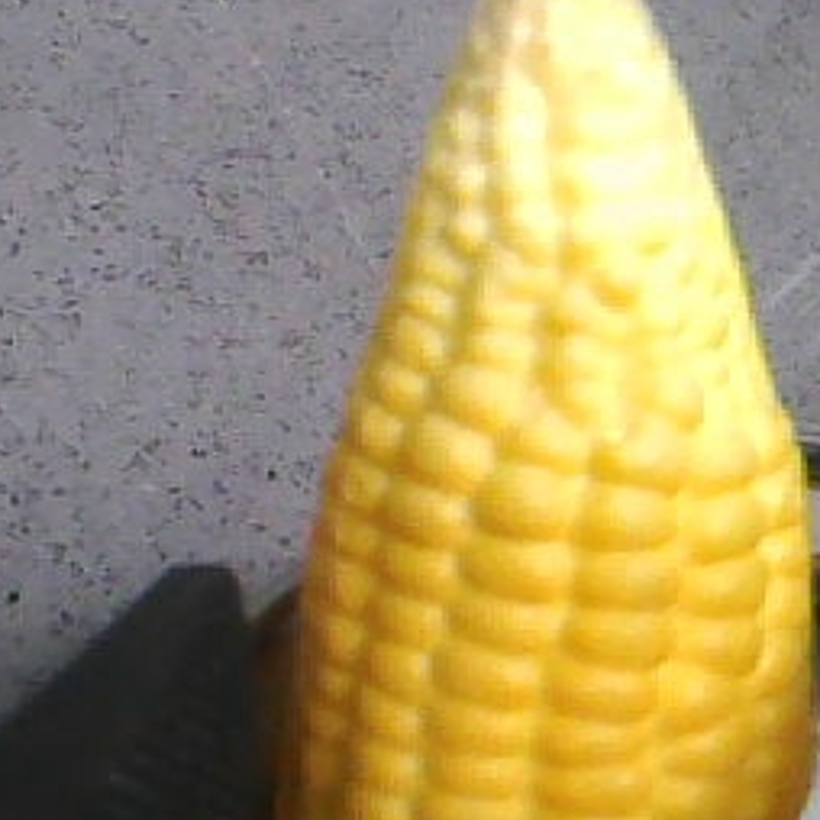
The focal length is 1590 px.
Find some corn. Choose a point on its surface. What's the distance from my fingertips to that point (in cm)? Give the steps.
Where the fingertips would meet: pixel (597, 655), depth ≈ 12.0 cm
Corn: pixel (550, 737), depth ≈ 9.9 cm
Forward = object depth − fingertip depth = 9.9 − 12.0 = -2.1 cm
Right of the fingertips ≈ -0.3 cm
Down from the fingertips ≈ 0.0 cm
Straight-line distance = √(forward² + right² + down²) = √((-2.1)² + (-0.3)² + 0.0²) = 2.1 cm
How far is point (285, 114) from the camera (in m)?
0.404
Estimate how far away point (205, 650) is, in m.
0.101
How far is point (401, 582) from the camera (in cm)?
10.0
